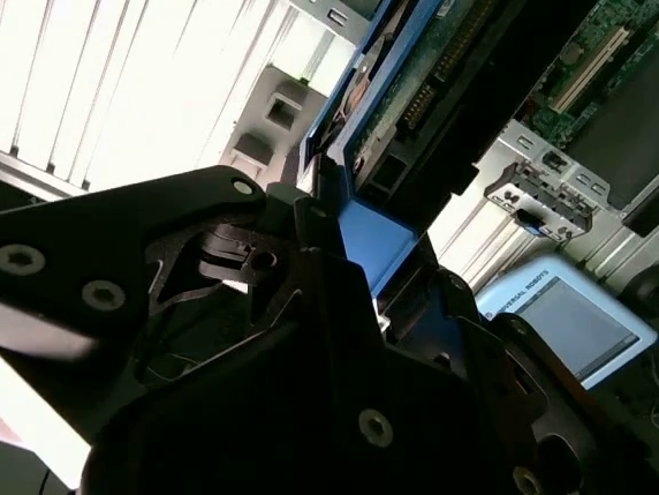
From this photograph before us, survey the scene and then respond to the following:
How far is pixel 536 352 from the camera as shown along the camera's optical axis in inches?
4.49

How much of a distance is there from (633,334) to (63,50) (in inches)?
28.34

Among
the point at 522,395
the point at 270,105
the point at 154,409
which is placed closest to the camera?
the point at 154,409

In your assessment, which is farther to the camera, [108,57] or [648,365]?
[648,365]

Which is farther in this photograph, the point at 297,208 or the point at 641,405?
the point at 641,405

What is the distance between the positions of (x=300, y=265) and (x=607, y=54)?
0.439m

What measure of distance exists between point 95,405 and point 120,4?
0.462 m

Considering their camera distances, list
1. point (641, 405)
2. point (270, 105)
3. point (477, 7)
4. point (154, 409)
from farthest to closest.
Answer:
point (641, 405)
point (270, 105)
point (477, 7)
point (154, 409)

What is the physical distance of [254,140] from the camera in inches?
18.54

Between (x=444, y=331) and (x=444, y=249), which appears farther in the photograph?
(x=444, y=249)

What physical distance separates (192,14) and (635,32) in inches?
16.08

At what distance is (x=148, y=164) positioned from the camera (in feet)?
1.633

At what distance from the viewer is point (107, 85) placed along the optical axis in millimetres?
455

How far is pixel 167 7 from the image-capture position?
41.8 cm

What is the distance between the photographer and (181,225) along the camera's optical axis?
0.090m

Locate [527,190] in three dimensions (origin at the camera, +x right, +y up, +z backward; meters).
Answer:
(0.158, 0.045, -0.363)

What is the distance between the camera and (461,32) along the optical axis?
0.120 m

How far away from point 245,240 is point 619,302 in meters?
0.578

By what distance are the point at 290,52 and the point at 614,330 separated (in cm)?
51.0

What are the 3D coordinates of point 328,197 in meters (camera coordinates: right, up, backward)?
(0.000, 0.015, -0.136)

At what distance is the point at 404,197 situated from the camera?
0.133 m

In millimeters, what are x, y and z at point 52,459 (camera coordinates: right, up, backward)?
(-41, -31, -67)

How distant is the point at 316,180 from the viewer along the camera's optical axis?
146 mm
